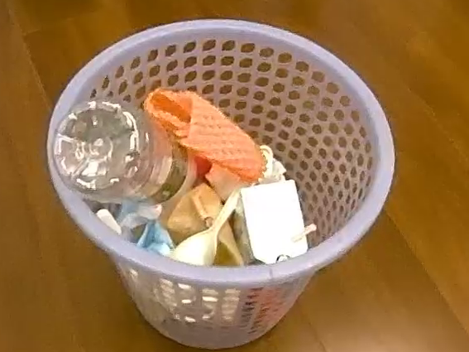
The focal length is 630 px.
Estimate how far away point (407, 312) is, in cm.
58.8
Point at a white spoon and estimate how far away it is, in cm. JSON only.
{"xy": [202, 245], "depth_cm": 48.5}
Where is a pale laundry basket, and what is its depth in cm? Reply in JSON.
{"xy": [279, 84], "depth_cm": 51.8}
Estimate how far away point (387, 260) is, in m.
0.618
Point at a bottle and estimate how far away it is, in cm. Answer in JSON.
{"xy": [110, 152], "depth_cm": 38.4}
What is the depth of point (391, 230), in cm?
63.8
